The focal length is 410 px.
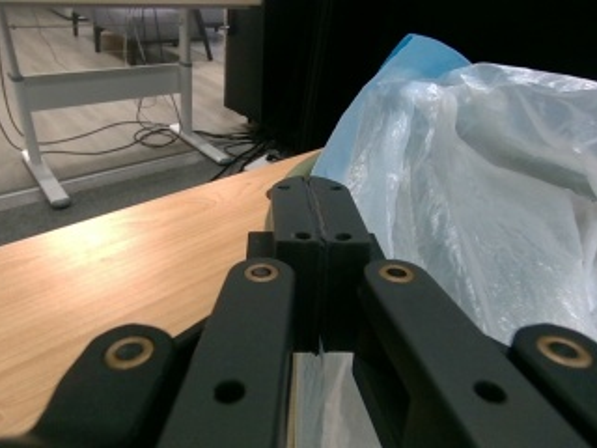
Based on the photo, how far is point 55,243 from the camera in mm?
429

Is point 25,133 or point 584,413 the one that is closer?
point 584,413

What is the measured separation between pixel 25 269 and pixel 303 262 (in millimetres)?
410

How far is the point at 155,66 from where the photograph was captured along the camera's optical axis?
6.040 feet

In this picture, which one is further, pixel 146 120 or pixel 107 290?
pixel 146 120

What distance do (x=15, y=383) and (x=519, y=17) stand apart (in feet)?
4.34

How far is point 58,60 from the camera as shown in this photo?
2948mm

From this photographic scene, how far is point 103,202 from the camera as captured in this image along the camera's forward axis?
158.5cm

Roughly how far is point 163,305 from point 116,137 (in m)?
1.95

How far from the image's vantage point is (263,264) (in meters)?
0.08

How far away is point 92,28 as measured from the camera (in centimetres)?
362.1

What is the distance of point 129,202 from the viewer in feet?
5.29

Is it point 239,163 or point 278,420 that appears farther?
point 239,163

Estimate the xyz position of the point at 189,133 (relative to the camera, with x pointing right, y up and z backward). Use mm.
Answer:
(-581, 480, -2126)

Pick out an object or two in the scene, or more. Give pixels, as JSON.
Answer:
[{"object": "bag", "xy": [523, 187]}]

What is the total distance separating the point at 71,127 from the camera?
2.08 meters

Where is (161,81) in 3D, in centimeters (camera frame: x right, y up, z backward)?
(-65.3, 67.8, -189.3)

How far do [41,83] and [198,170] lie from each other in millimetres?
714
